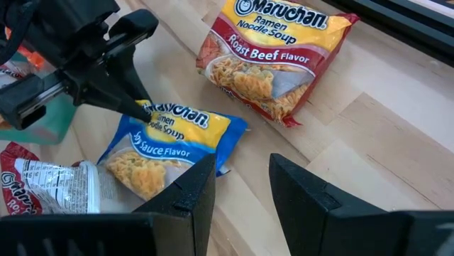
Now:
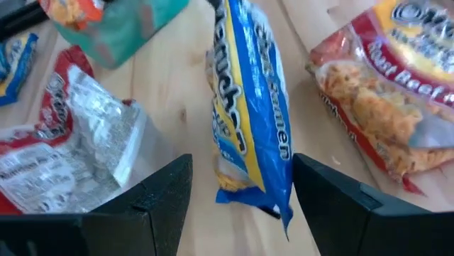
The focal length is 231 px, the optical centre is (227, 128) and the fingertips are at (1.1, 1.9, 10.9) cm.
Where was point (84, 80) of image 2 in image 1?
[30, 165]
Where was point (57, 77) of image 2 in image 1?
[6, 173]
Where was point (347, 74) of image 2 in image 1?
[223, 66]
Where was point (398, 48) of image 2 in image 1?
[246, 33]
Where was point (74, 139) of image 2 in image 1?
[46, 212]
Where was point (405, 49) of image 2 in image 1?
[250, 33]
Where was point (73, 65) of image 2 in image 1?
[16, 158]
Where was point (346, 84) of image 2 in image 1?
[225, 74]
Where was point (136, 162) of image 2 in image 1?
[102, 204]
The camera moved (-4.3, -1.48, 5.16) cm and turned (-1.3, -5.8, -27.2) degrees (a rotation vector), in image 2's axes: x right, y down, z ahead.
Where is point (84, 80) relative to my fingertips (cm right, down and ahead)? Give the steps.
In image 1: (30, 165)
Lens distortion: small, but the point shifts too little to triangulate reliably
Depth by eye ≈ 15.1 cm
Right of the camera = (x − centre x) × depth ÷ focal length = (84 − 227) × 15.1 ÷ 231 = -9.3 cm
Down from the camera = (y − centre y) × depth ÷ focal length = (80 − 128) × 15.1 ÷ 231 = -3.1 cm
Offset = (right, down, depth) − fingertips = (-9.3, -3.1, 15.1) − (1.1, 1.9, 10.9) = (-10.4, -5.0, 4.2) cm
Between the fingers? no
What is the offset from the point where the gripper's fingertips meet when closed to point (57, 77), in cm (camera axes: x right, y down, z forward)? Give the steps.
In image 1: (6, 173)
Lens distortion: small
With the camera's turn undone = (6, 173) rotated by (1.3, 5.8, 27.2) degrees = (51, 72)
Disparity in x = 51 − 57 = -6 px, too small to triangulate
Depth by eye ≈ 15.5 cm
Right of the camera ≈ -11.6 cm
Down from the camera ≈ -3.5 cm
Offset = (right, down, depth) − fingertips = (-11.6, -3.5, 15.5) − (1.1, 1.9, 10.9) = (-12.7, -5.4, 4.6) cm
Between the fingers? no
